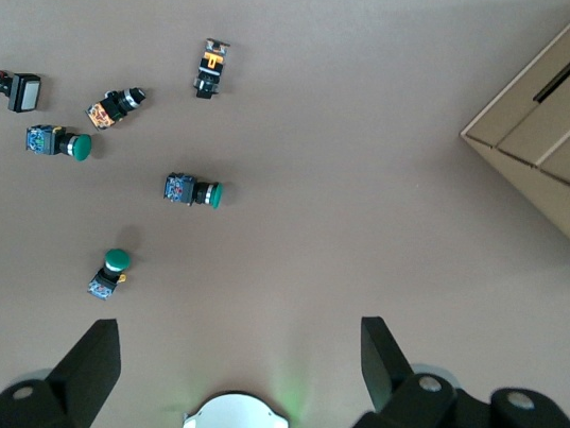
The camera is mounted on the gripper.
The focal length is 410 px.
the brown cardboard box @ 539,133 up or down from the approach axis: up
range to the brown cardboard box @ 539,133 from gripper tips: 430 millimeters
